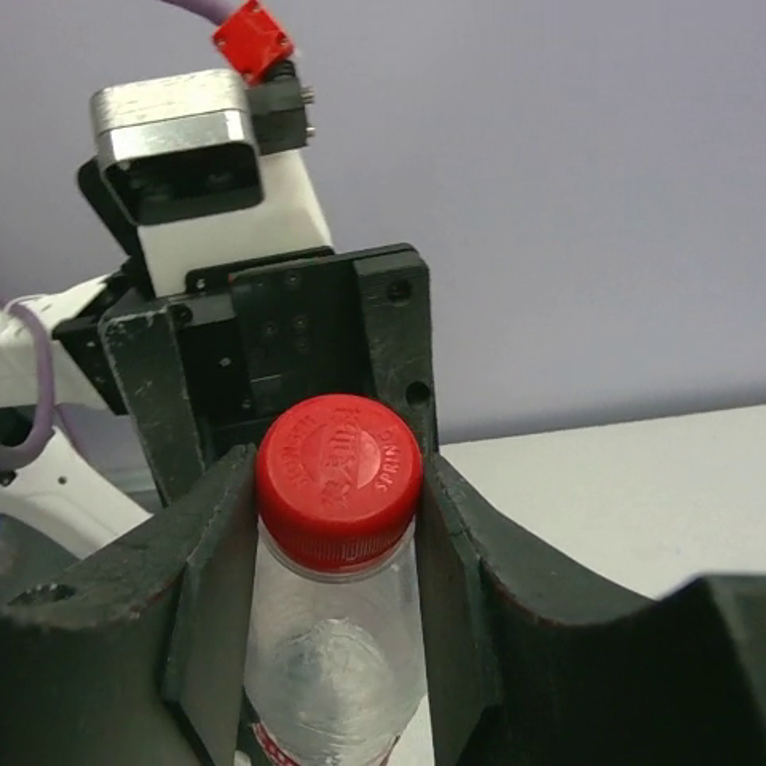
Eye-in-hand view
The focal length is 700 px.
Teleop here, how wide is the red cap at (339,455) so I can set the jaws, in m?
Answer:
About 0.030m across.
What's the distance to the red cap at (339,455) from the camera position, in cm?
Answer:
Depth: 13.1cm.
